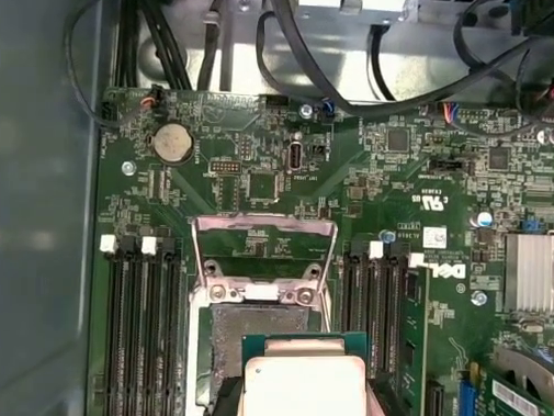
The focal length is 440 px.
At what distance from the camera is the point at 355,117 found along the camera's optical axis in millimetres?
242

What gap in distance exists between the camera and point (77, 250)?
219mm

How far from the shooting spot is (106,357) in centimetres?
22.8

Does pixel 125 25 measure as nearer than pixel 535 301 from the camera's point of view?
No

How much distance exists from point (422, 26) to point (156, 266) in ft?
0.68

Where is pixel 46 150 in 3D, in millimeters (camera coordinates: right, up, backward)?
(-97, 24, -182)

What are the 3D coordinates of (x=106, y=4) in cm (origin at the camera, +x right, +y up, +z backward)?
(-9.3, 11.1, -23.8)

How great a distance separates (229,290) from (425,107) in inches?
5.84

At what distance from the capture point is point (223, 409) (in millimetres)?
124

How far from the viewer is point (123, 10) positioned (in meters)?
0.25

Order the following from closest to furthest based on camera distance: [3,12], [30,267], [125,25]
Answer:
[3,12] < [30,267] < [125,25]

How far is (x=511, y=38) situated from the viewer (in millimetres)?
262

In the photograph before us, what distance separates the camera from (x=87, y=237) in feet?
0.75

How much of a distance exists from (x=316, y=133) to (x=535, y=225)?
13.2 centimetres

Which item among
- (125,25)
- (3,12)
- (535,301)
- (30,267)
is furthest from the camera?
(125,25)

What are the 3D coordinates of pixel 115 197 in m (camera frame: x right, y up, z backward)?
(-0.087, 0.006, -0.235)

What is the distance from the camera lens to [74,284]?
8.50 inches

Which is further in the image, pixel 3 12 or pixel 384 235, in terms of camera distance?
pixel 384 235

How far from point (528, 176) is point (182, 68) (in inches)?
8.14

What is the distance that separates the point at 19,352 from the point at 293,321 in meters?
0.13

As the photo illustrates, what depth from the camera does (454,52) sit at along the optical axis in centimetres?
26.0

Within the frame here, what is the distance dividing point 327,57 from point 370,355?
6.75 inches
